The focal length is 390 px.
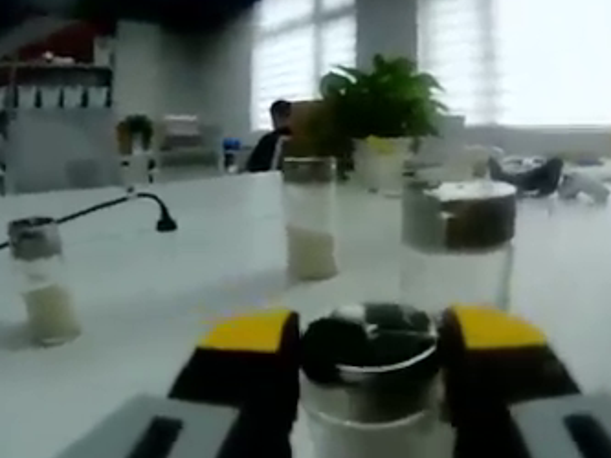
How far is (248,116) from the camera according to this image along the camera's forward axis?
442.5cm

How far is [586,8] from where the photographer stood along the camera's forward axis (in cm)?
156.9

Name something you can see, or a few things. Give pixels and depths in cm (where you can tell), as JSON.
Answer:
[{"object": "potted plant", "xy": [378, 114], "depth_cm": 100.8}, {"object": "glass seasoning bottle", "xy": [371, 433]}]

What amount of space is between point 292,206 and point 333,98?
0.76 m

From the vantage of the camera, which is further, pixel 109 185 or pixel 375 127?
pixel 109 185

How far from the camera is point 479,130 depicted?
2.35m

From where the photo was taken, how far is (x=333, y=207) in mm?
396

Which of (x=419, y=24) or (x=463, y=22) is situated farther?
(x=419, y=24)

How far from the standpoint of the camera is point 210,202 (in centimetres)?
83.7

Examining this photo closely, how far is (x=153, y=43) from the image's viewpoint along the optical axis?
4.63m

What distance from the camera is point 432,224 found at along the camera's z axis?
0.515ft

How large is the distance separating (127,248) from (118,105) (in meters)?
4.78

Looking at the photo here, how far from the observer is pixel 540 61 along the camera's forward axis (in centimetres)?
190.7

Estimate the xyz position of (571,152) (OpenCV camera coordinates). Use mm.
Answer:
(1609, -398, 1897)

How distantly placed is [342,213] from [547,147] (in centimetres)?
197.8

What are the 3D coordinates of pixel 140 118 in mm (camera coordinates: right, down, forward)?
(-1445, -861, 2982)

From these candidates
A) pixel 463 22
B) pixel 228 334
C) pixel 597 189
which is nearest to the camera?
pixel 228 334

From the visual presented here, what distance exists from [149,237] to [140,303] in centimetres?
24.0
